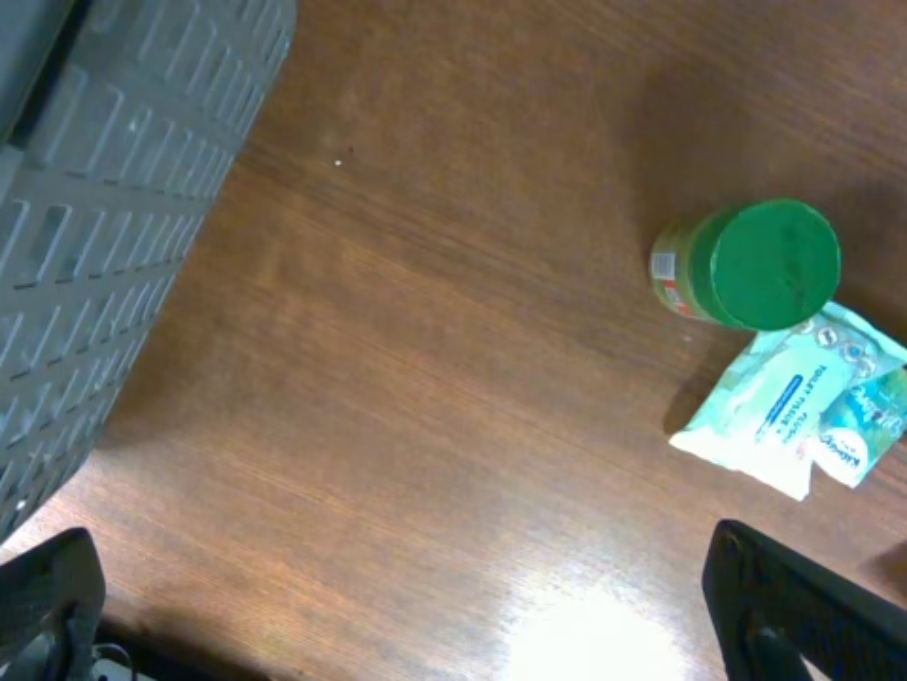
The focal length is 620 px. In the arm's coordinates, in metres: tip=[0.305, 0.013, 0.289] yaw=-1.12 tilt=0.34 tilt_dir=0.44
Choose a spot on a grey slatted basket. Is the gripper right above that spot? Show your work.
Grey slatted basket: at (10, 246)
Where the gripper would land: (406, 342)
Offset right in the image ≈ -0.108 m
Offset up in the image ≈ 0.051 m
Image right, in the arm's axes = (cos(yaw), sin(yaw)) = (cos(-1.12), sin(-1.12)) = (0.436, -0.900)
Image up, in the arm's axes = (-sin(yaw), cos(yaw)) = (0.900, 0.436)
Move = offset right × image right + offset up × image up = -0.108 × (0.436, -0.900) + 0.051 × (0.900, 0.436) = (-0.001, 0.119) m
New position = tip + move = (0.305, 0.013) + (-0.001, 0.119) = (0.304, 0.132) m
Distance to move = √((-0.001)² + 0.119²) = 0.119 m
Lined up (within 0.02 m)? 0.119 ≥ 0.02, so no
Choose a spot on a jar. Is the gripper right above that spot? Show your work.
Jar: at (756, 265)
Where the gripper would land: (406, 342)
Offset right in the image ≈ 0.175 m
Offset up in the image ≈ 0.050 m
Image right, in the arm's axes = (cos(yaw), sin(yaw)) = (cos(-1.12), sin(-1.12)) = (0.436, -0.900)
Image up, in the arm's axes = (-sin(yaw), cos(yaw)) = (0.900, 0.436)
Move = offset right × image right + offset up × image up = 0.175 × (0.436, -0.900) + 0.050 × (0.900, 0.436) = (0.121, -0.136) m
New position = tip + move = (0.305, 0.013) + (0.121, -0.136) = (0.426, -0.123) m
Distance to move = √(0.121² + (-0.136)²) = 0.182 m
Lined up (within 0.02 m)? 0.182 ≥ 0.02, so no
